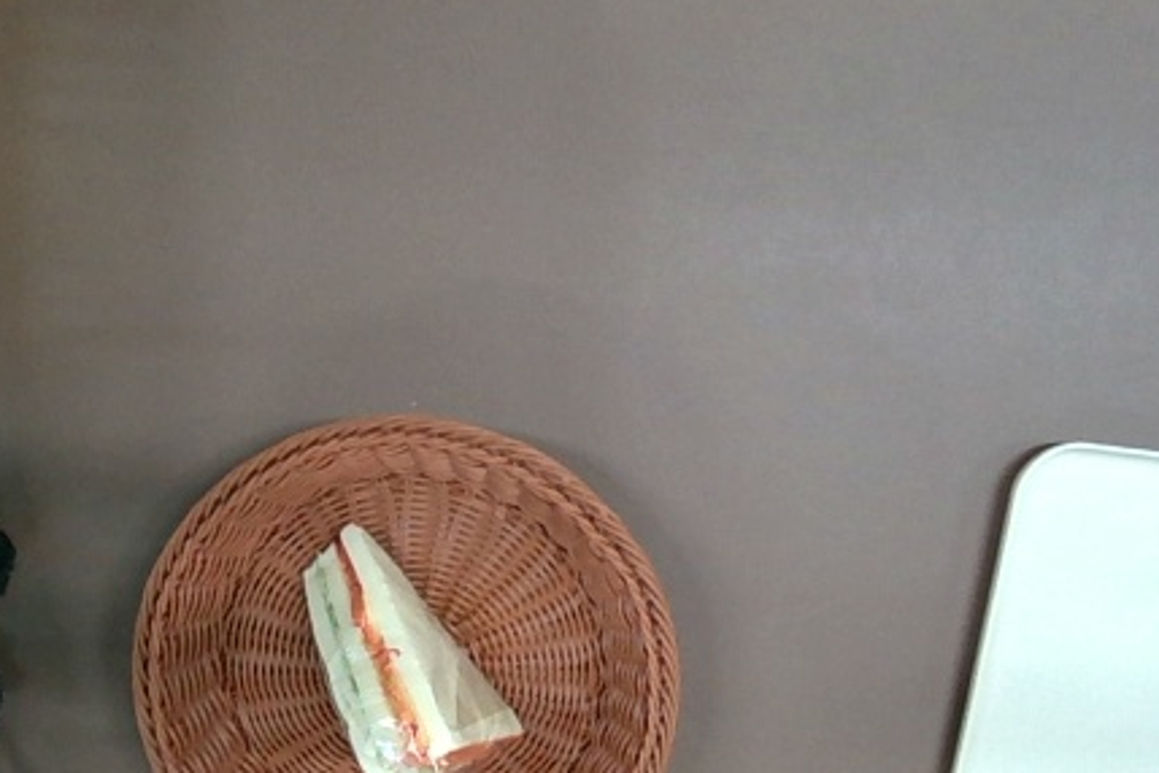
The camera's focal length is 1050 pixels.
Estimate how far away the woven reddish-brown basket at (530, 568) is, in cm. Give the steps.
Actual span ≈ 28.7 cm
Opposite edges: (136, 677), (676, 677)
Apparent span = 676 − 136 = 540 px
Distance = focal length × actual span ÷ apparent span = 1050 × 28.7 ÷ 540 = 55.8 cm
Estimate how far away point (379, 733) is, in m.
0.495
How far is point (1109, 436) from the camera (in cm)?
58.0
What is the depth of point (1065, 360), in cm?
57.2
